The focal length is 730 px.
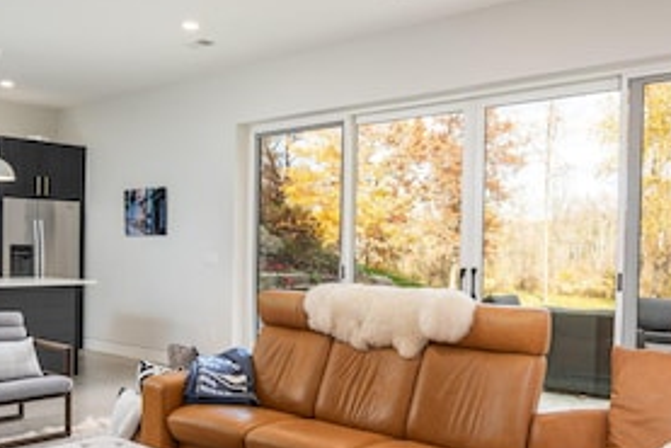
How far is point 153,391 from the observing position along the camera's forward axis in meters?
3.70

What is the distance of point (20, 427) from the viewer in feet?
15.7

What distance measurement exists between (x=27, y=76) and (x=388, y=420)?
5714 millimetres

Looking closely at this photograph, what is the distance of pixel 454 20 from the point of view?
5381 mm

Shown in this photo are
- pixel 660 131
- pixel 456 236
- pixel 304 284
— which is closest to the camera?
pixel 660 131

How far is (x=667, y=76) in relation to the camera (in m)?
4.56

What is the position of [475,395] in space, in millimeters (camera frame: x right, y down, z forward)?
(611, 756, 3176)

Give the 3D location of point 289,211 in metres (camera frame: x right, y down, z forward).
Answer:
(-0.42, -0.10, 6.62)

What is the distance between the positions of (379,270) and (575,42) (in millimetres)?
2255

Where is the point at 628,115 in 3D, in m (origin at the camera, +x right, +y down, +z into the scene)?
(1.84, -0.68, 4.67)

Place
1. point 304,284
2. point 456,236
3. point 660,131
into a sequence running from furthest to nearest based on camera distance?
point 304,284 > point 456,236 > point 660,131

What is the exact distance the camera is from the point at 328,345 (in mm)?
3833

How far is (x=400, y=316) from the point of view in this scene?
11.7 feet

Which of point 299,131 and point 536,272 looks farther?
point 299,131

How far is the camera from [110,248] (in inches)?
327

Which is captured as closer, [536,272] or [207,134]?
[536,272]

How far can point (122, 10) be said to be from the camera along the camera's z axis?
17.4ft

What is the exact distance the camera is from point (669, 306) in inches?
177

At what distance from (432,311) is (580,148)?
6.87 ft

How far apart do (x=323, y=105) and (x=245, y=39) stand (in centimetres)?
83

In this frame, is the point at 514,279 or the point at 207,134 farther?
the point at 207,134

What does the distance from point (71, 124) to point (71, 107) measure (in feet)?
0.68

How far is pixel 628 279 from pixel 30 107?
7239 millimetres
